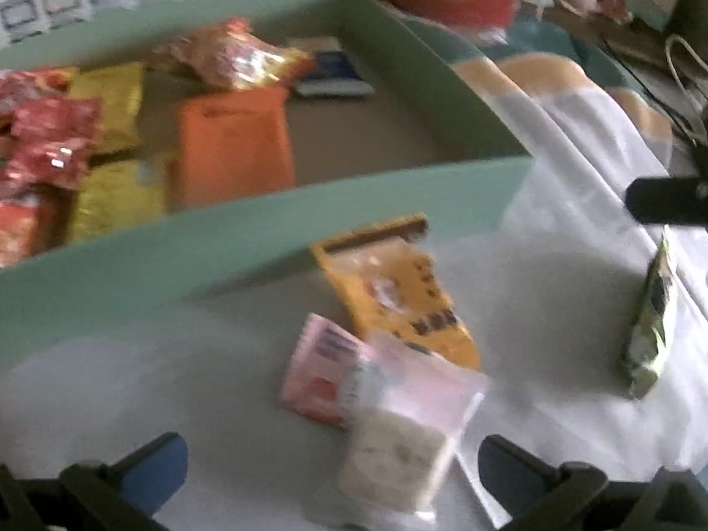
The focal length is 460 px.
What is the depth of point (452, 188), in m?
0.207
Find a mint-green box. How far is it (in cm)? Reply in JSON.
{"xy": [203, 252], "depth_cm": 18.3}
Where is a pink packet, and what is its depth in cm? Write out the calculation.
Location: (326, 367)
Opposite edges: (308, 418), (339, 325)
Size in the image = sqrt((339 - 308)^2 + (418 - 325)^2) = 98 px
Real size: about 4.0 cm
Depth = focal length * real size / size in the image = 460 * 4.0 / 98 = 18.8 cm
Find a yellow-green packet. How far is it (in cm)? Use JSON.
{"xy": [648, 327], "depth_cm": 20.8}
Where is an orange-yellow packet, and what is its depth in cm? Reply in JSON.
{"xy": [387, 295], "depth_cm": 20.7}
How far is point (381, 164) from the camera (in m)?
0.267
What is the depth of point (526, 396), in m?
0.208
